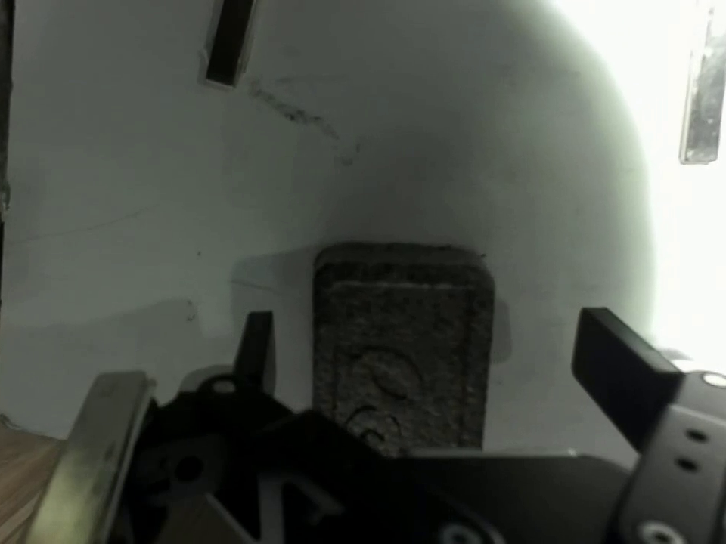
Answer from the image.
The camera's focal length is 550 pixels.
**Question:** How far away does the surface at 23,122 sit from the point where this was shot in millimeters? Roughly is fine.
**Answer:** Around 179mm

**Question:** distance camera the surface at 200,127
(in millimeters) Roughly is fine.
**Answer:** Around 175mm

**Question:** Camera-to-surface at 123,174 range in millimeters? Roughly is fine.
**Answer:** Around 179mm

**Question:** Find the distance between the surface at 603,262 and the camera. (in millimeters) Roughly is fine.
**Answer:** Around 175mm

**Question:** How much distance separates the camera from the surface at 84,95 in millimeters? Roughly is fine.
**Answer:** Around 176mm

